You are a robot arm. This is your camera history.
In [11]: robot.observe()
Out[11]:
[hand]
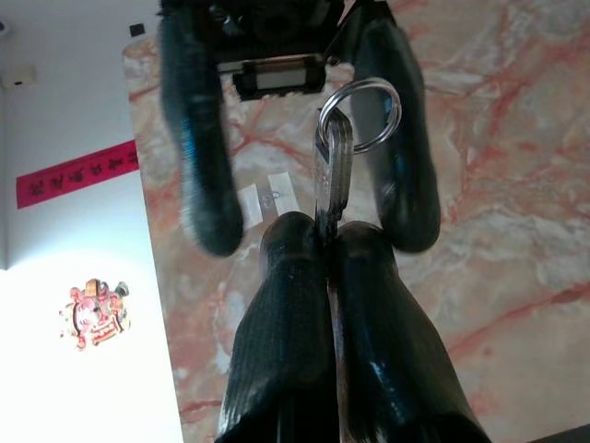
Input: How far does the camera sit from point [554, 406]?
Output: 45.0 cm, roughly.
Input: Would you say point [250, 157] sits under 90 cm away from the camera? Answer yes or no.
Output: Yes
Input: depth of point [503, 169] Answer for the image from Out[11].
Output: About 55.4 cm from the camera.
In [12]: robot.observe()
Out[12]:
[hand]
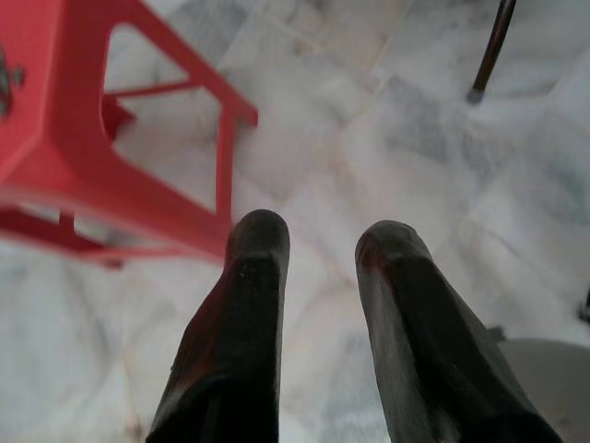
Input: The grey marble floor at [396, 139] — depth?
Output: Around 68.9 cm.
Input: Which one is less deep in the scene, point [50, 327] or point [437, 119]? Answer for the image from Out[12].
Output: Point [437, 119] is in front.
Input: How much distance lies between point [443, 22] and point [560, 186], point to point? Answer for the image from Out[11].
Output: 35.5 cm
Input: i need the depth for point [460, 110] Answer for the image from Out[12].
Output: It's about 67.1 cm away.
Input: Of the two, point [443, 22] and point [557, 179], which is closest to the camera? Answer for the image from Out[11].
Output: Point [557, 179] is closer.
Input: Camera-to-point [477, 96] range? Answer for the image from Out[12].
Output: Roughly 66.8 cm.
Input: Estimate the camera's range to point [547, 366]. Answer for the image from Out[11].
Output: Looks like 46.4 cm.
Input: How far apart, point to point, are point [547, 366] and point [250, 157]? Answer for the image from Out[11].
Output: ~52.1 cm
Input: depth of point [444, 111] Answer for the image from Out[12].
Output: Somewhere near 67.8 cm.
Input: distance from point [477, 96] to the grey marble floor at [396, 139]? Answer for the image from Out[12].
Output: 15.9 cm
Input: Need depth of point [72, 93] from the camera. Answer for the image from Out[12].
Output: Roughly 35.4 cm.
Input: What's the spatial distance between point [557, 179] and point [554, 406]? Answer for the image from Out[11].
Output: About 30.3 cm, straight-line.
